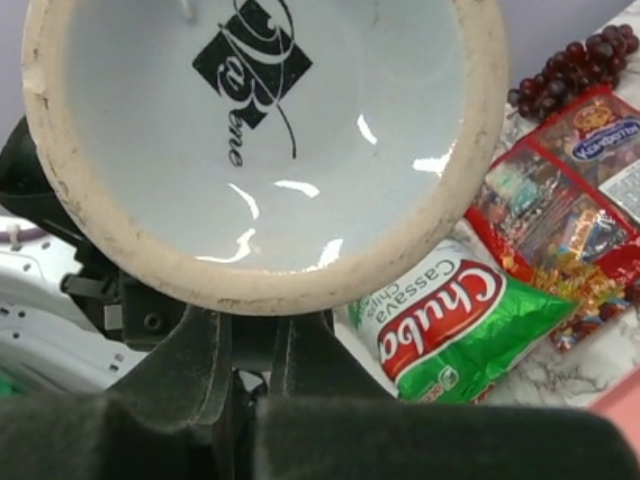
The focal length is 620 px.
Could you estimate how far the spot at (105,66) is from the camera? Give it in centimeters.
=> 8.8 centimeters
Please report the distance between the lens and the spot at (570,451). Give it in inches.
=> 1.3 inches
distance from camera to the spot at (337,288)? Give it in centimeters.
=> 9.2 centimeters
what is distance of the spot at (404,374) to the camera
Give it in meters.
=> 0.516 meters
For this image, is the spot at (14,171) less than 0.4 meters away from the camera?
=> yes
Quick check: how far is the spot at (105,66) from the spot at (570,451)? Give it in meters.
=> 0.080 meters
